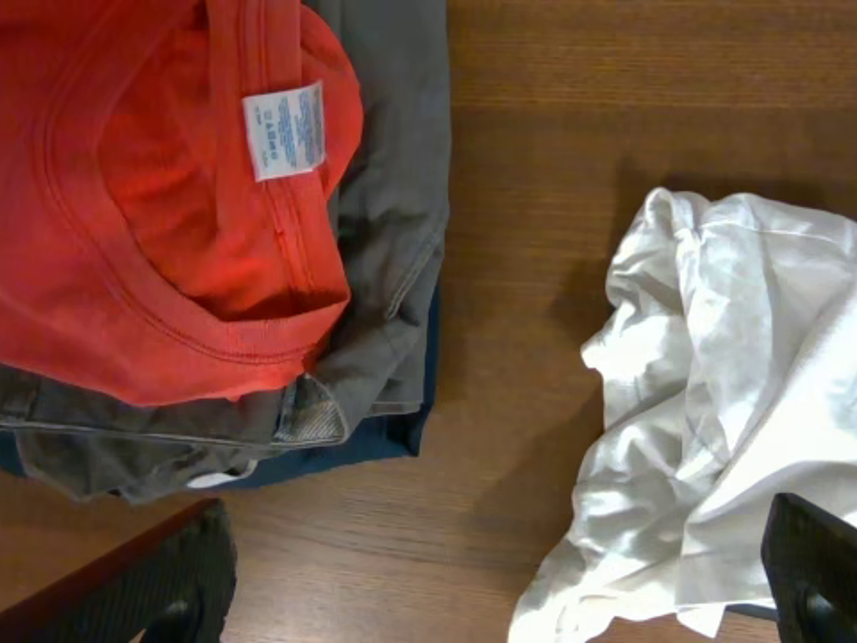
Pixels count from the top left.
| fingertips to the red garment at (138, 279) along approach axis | 6.3 in |
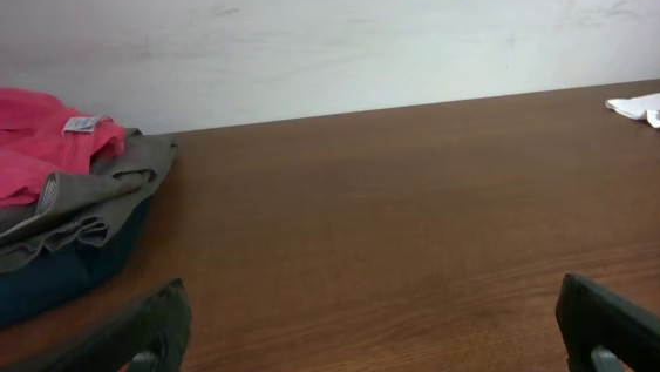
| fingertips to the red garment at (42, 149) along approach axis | 8.9 in |
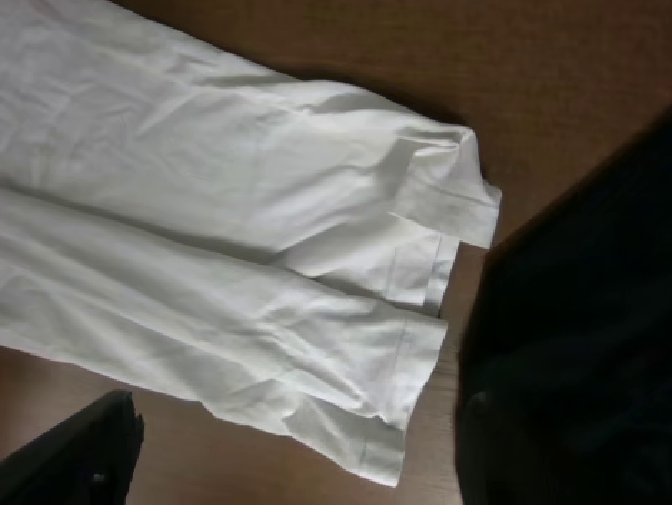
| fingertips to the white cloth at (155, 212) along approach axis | 9.3 in |
